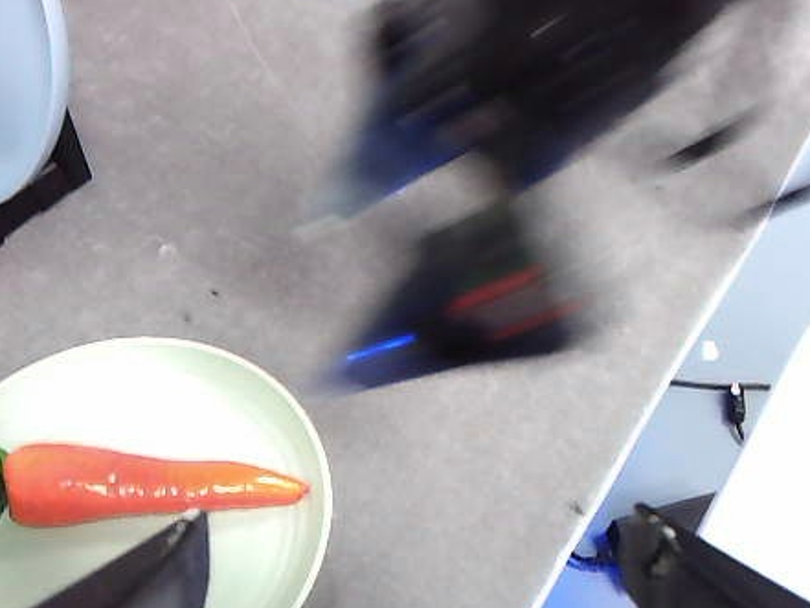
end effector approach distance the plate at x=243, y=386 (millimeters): 295
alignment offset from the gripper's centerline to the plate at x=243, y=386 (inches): left: 3.7, then down: 3.7
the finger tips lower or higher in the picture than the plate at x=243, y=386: lower
